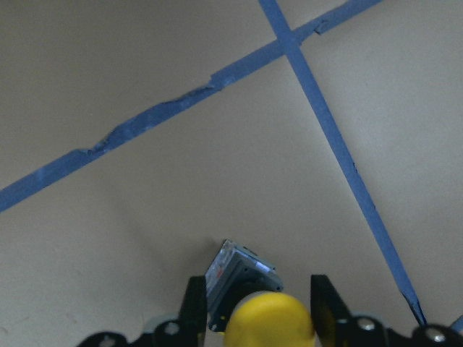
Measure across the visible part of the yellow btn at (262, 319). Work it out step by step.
Real span ≈ 3.4 cm
Endpoints: (230, 319), (311, 319)
Apparent span = 311 − 230 = 81 px
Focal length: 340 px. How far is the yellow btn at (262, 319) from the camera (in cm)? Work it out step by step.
Depth = focal length × real span ÷ apparent span = 340 × 3.4 ÷ 81 = 14.3 cm
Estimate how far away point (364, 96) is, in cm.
21.7
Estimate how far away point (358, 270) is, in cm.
22.8
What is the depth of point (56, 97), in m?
0.178
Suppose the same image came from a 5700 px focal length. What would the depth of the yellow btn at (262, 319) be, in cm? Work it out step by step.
Depth = focal length × real span ÷ apparent span = 5700 × 3.4 ÷ 81 = 239.3 cm
